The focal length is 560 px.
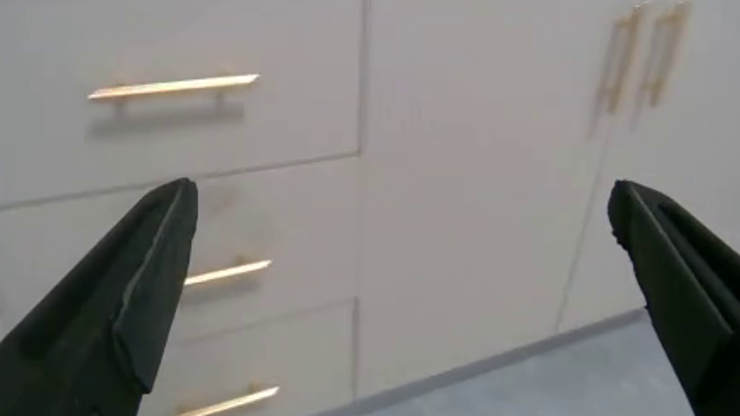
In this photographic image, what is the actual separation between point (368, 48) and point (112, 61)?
251mm

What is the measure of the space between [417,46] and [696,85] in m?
0.509

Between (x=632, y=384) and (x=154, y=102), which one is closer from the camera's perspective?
(x=154, y=102)

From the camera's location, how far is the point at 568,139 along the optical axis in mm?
792

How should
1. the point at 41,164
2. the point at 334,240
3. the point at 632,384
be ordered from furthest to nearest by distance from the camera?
the point at 632,384
the point at 334,240
the point at 41,164

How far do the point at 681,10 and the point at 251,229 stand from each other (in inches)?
25.27

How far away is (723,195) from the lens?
1.073 meters

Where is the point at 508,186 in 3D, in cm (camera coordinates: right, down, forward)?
(19.8, -3.1, 79.7)

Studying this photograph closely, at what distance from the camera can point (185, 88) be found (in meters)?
0.520

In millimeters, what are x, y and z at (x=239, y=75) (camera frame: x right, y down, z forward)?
(-129, -131, 546)

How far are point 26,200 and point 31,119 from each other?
8.3cm

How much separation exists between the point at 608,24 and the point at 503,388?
1.948 feet

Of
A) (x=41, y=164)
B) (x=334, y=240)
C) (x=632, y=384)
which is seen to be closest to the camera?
(x=41, y=164)

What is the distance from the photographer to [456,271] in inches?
33.45

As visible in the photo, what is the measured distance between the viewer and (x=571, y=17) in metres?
0.682

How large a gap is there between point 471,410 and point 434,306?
18.7cm

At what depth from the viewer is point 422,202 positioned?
740 mm

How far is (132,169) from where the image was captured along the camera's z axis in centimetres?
54.9

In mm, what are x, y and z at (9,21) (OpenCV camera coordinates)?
(-290, -151, 442)

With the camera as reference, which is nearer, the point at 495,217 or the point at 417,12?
the point at 417,12

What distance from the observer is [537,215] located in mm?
859

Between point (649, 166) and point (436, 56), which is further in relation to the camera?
point (649, 166)

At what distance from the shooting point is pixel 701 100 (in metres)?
0.878
